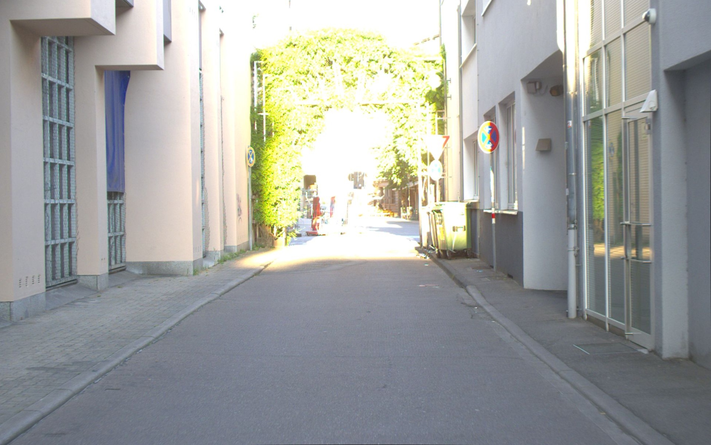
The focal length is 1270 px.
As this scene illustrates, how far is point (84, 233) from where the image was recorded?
20354mm

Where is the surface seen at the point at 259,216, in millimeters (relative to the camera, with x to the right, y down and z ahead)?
(-2832, -59, 38131)

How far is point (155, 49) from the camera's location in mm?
20360

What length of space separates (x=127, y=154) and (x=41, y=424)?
15.1 m

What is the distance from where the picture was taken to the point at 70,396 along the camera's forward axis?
32.4 feet

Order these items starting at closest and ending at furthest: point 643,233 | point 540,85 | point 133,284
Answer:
point 643,233 < point 540,85 < point 133,284

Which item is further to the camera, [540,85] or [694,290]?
[540,85]

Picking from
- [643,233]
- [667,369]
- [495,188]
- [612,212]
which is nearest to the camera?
[667,369]

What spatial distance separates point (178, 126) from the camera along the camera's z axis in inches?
978

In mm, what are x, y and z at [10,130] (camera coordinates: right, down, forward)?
(-4123, -1042, 15263)

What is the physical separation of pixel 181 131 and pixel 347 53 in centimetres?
1599

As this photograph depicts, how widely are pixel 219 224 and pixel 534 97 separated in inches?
457

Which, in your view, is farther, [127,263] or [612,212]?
[127,263]

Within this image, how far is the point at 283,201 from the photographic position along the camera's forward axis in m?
39.9

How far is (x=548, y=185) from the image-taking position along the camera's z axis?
20286 mm

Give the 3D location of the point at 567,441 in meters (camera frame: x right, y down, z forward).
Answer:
(1.41, 1.45, 8.34)

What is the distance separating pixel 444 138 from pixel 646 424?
1176 inches

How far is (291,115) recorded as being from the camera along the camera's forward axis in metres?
40.4

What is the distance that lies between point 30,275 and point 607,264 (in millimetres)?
7066

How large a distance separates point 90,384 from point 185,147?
1478 cm

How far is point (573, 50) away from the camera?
15.6 meters

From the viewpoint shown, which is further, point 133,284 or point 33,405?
point 133,284

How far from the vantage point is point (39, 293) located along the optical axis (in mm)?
15998
